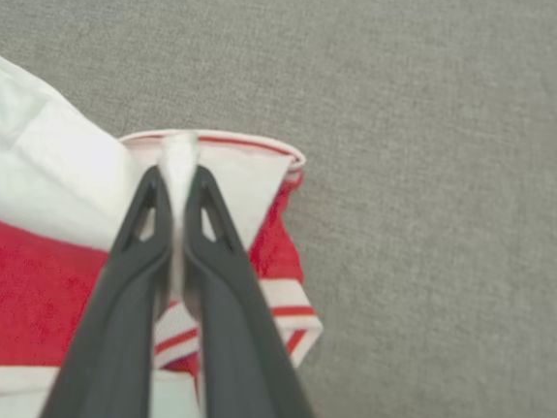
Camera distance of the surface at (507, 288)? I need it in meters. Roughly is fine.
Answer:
0.20
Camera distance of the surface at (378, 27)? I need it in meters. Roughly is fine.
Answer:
0.24
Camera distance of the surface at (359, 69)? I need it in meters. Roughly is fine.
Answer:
0.23
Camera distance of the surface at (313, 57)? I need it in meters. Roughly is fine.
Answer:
0.23
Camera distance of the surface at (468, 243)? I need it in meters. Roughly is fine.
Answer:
0.20
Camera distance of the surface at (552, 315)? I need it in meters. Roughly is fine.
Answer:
0.20
